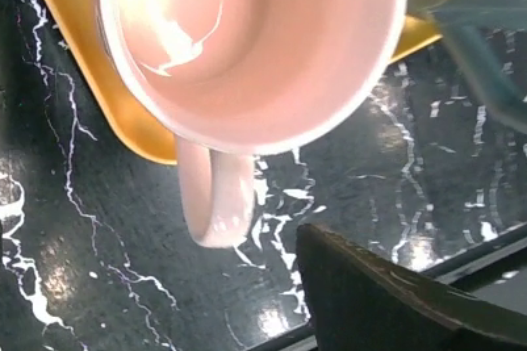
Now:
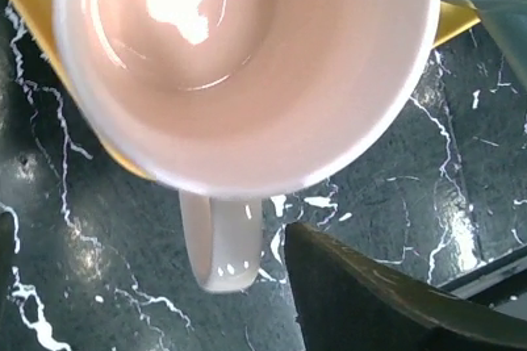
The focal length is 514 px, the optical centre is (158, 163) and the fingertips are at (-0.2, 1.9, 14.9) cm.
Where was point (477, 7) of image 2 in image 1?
[438, 20]
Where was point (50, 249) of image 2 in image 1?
[52, 223]
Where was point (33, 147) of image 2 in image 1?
[44, 127]
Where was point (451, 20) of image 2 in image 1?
[414, 35]
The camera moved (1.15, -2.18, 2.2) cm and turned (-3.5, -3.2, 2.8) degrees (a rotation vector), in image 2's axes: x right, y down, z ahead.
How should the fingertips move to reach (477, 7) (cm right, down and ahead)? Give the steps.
In image 1: (438, 20)
Lens distortion: small
With the camera's turn undone = (438, 20) rotated by (3.5, 3.2, -2.8) degrees = (474, -35)
Shift in y = -35 − 7 = -42 px
Pixels from centre = -35 − 163 = -198 px
Depth = (focal length × move down − pixels from centre × move ahead) / shift = (514 × (-2.18) − (-198) × 2.2) / (-42) = (-1120.52 − (-435.6)) / (-42) = -684.92 / (-42) = 16.3 cm
Right of the camera ≈ 10.3 cm
Down from the camera ≈ -5.0 cm
Offset = (right, down, depth) − fingertips = (10.3, -5.0, 16.3) − (-0.2, 1.9, 14.9) = (10.5, -6.9, 1.4) cm
Is that point where the fingertips would close? no
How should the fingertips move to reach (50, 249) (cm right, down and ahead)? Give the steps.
In image 1: (52, 223)
Lens distortion: small
With the camera's turn undone = (52, 223) rotated by (3.5, 3.2, -2.8) degrees = (84, 195)
Shift in y = 195 − 249 = -54 px
Pixels from centre = 195 − 163 = 32 px
Depth = (focal length × move down − pixels from centre × move ahead) / shift = (514 × (-2.18) − 32 × 2.2) / (-54) = (-1120.52 − 70.4) / (-54) = -1190.92 / (-54) = 22.1 cm
Right of the camera = (x − centre x) × depth / focal length = (50 − 158) × 22.1 / 514 = -4.6 cm
Down from the camera = (y − centre y) × depth / focal length = (249 − 163) × 22.1 / 514 = 3.7 cm
Offset = (right, down, depth) − fingertips = (-4.6, 3.7, 22.1) − (-0.2, 1.9, 14.9) = (-4.4, 1.8, 7.2) cm
Is that point where the fingertips would close? no
